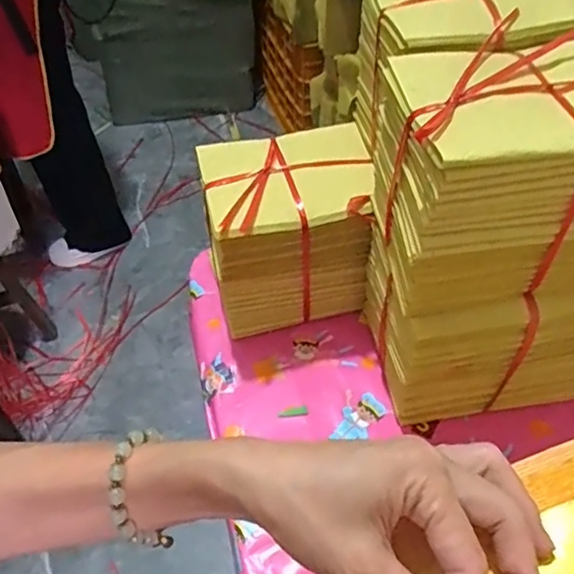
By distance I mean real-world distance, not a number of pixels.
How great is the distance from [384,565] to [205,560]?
1.004 metres

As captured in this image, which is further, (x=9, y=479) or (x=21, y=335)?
(x=21, y=335)

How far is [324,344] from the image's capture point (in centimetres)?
56.3

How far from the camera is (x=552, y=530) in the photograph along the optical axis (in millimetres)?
279

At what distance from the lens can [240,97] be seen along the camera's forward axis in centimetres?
207.4

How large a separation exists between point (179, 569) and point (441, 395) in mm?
861

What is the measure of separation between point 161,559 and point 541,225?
1.056 metres

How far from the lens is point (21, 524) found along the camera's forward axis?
301mm

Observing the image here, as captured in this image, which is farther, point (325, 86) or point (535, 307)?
point (325, 86)

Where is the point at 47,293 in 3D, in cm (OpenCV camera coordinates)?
(-65.0, 1.7, 161.0)

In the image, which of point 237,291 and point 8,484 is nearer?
point 8,484

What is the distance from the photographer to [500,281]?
0.399m

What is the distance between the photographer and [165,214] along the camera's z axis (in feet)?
5.720

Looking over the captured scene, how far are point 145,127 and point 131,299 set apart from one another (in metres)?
0.780

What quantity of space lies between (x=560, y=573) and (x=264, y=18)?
1881 millimetres

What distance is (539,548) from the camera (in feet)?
0.877

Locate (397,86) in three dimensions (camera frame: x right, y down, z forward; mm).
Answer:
(72, -131, 388)

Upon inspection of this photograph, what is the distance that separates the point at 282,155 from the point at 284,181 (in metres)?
0.024

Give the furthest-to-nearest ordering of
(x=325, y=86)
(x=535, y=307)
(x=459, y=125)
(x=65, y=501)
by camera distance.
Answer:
1. (x=325, y=86)
2. (x=535, y=307)
3. (x=459, y=125)
4. (x=65, y=501)

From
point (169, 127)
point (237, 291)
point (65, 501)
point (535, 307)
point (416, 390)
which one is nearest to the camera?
point (65, 501)

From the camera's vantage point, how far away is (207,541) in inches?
45.24

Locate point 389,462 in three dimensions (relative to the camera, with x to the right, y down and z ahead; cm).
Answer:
(4.3, 7.4, 25.2)

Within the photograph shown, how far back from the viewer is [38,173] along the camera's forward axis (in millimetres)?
1781
